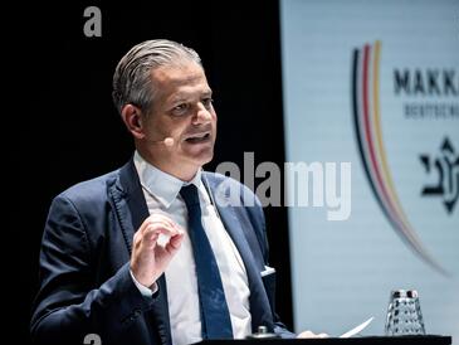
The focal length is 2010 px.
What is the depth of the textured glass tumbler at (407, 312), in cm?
496.1
